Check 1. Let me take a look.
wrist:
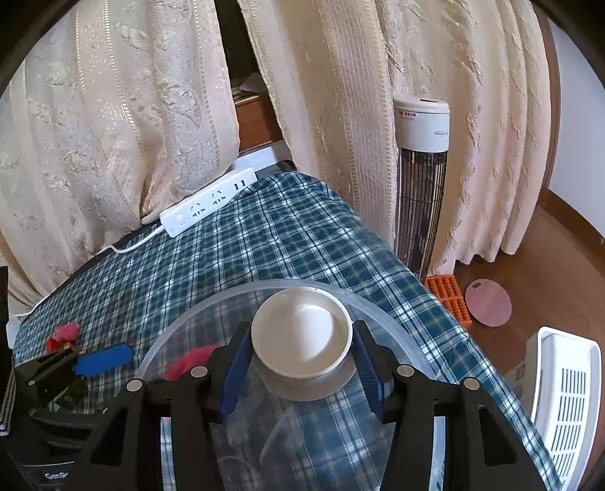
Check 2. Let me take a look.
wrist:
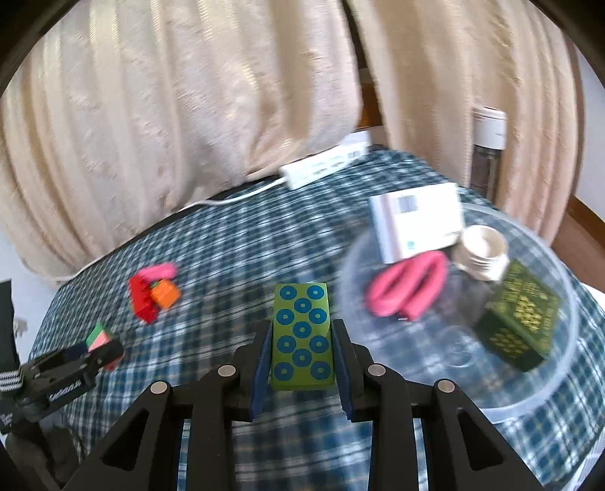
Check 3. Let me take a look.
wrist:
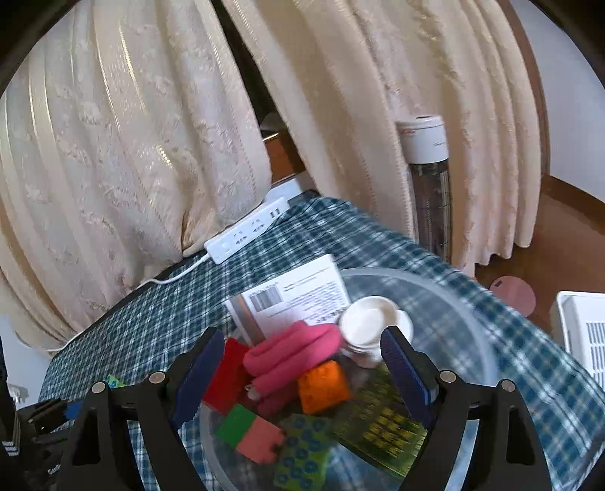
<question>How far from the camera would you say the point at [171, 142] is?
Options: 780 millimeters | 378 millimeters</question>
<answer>378 millimeters</answer>
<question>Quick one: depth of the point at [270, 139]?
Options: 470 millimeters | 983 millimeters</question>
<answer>470 millimeters</answer>
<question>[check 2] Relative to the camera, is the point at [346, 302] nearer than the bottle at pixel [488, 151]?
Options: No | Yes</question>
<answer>Yes</answer>
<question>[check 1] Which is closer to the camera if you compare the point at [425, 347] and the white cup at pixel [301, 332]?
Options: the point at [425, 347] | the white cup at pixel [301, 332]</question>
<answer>the white cup at pixel [301, 332]</answer>
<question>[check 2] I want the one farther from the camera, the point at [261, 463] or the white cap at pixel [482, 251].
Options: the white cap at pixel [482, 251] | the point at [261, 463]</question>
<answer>the white cap at pixel [482, 251]</answer>
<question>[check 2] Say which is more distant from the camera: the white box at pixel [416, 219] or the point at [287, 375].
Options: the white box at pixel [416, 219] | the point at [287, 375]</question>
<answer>the white box at pixel [416, 219]</answer>
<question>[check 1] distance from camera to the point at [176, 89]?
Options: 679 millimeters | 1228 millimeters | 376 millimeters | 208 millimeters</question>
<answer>208 millimeters</answer>
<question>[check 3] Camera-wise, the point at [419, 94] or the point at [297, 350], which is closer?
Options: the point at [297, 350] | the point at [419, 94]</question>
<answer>the point at [297, 350]</answer>
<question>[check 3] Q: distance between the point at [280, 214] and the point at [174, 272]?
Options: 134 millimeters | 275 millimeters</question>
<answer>275 millimeters</answer>
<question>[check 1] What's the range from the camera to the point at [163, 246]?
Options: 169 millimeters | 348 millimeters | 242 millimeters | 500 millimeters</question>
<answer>348 millimeters</answer>
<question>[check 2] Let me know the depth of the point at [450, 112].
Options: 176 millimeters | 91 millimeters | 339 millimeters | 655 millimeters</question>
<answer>339 millimeters</answer>
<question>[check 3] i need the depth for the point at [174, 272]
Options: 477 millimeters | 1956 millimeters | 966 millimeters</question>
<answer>477 millimeters</answer>
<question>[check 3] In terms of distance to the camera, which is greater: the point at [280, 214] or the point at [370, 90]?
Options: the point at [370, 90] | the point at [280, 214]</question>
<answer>the point at [280, 214]</answer>
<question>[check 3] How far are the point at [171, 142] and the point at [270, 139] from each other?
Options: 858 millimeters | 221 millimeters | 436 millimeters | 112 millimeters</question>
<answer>221 millimeters</answer>
